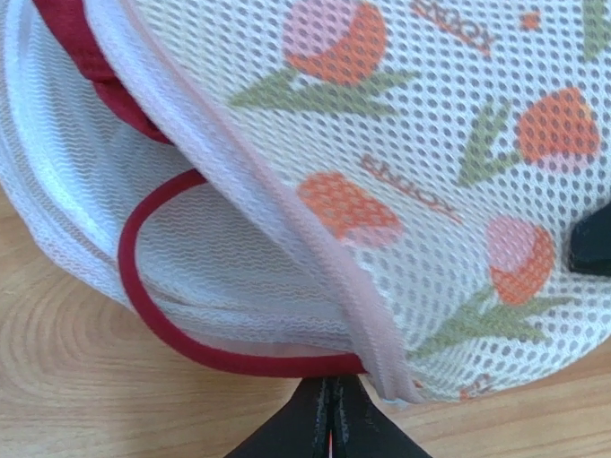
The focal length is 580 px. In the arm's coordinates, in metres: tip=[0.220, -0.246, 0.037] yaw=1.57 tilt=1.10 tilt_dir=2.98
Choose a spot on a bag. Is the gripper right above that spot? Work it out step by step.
Bag: at (452, 133)
Spot straight below the gripper: (330, 374)
Offset right in the image ~ 0.014 m
Offset up in the image ~ 0.049 m
Image right, in the arm's axes = (cos(yaw), sin(yaw)) = (cos(1.57), sin(1.57)) = (0.001, 1.000)
Image up, in the arm's axes = (-sin(yaw), cos(yaw)) = (-1.000, 0.001)
Move = offset right * image right + offset up * image up = 0.014 * (0.001, 1.000) + 0.049 * (-1.000, 0.001) = (-0.049, 0.014) m
Target = tip + move = (0.220, -0.246) + (-0.049, 0.014) = (0.171, -0.232) m
Distance to move = sqrt((-0.049)**2 + 0.014**2) = 0.051 m
Lined up (within 0.02 m)? 0.051 >= 0.02, so no
